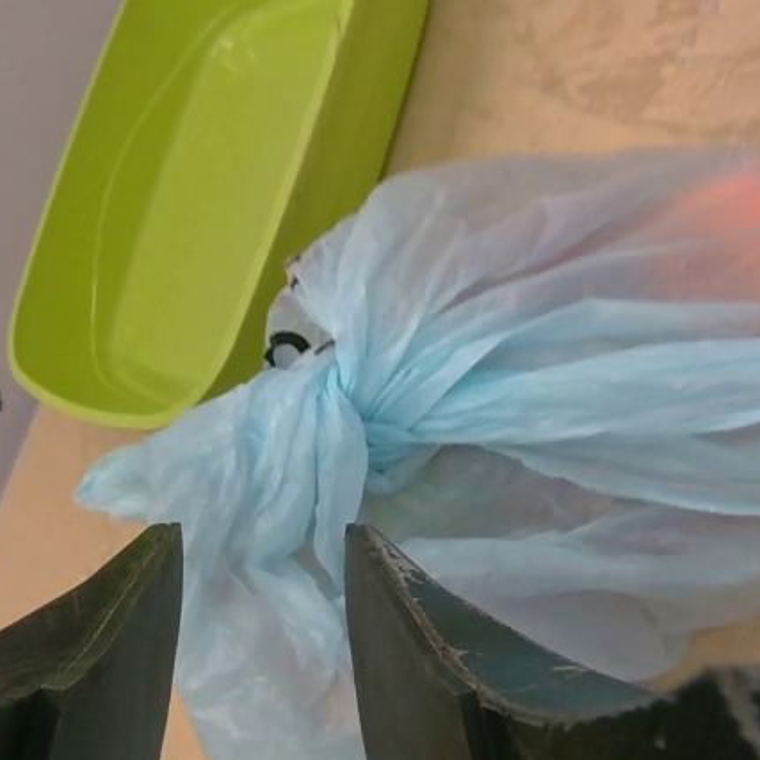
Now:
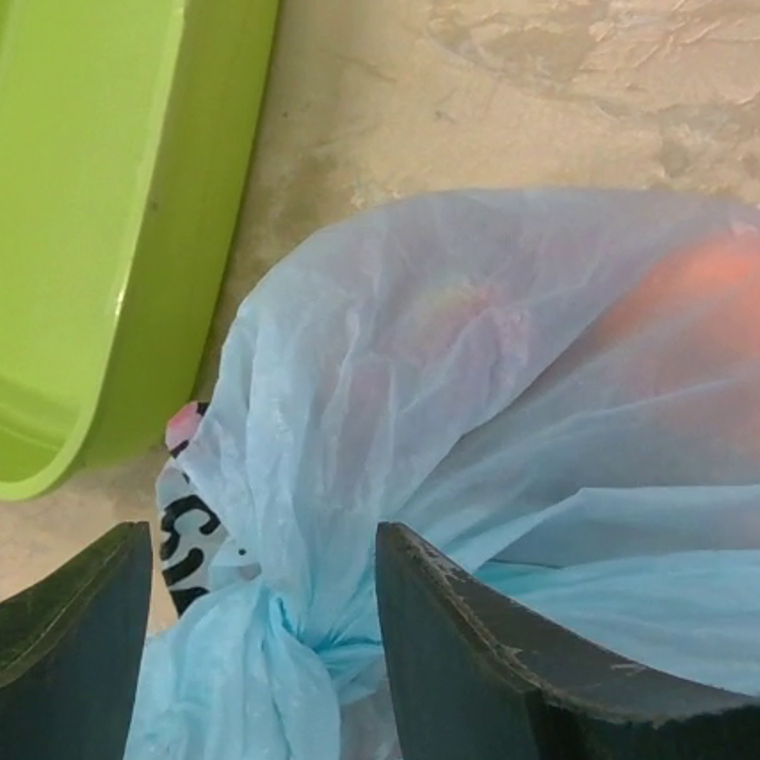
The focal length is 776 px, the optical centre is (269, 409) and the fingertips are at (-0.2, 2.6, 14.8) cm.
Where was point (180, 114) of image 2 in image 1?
[325, 129]
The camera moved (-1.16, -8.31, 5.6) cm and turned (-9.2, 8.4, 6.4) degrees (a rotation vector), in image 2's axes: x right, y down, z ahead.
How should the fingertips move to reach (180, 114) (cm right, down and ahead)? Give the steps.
In image 1: (325, 129)
Lens distortion: small
Corrected for the turn = (325, 129) rotated by (9.2, -8.4, -6.4) degrees = (169, -21)
Parallax in y = -21 - 114 = -135 px
Pixels from centre = -21 - 409 = -430 px
Depth = (focal length * move down - pixels from centre * move ahead) / parallax = (776 * (-8.31) - (-430) * 5.6) / (-135) = (-6448.56 - (-2408)) / (-135) = -4040.56 / (-135) = 29.9 cm
Right of the camera = (x - centre x) * depth / focal length = (180 - 269) * 29.9 / 776 = -3.4 cm
Down from the camera = (y - centre y) * depth / focal length = (114 - 409) * 29.9 / 776 = -11.4 cm
From the fingertips = (right, down, depth) - fingertips = (-3.4, -11.4, 29.9) - (-0.2, 2.6, 14.8) = (-3.2, -14.0, 15.1) cm
Is that point where the fingertips would close? no
